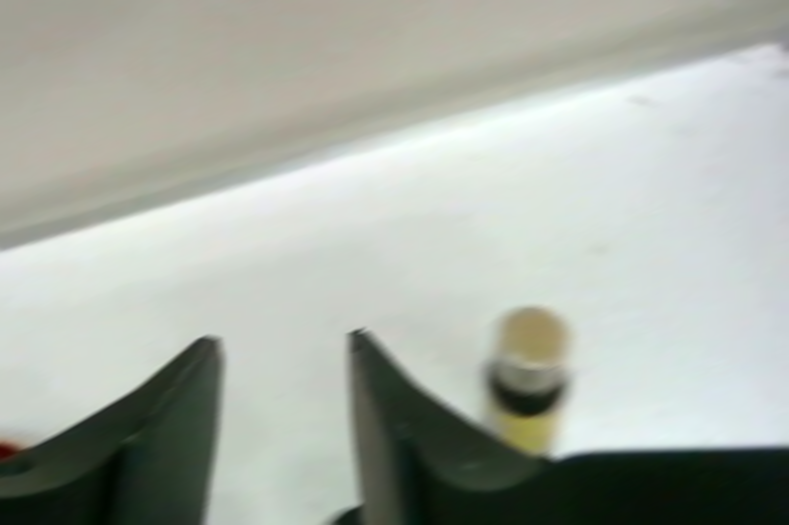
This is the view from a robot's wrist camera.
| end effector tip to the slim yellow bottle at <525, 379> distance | 13.8 cm |
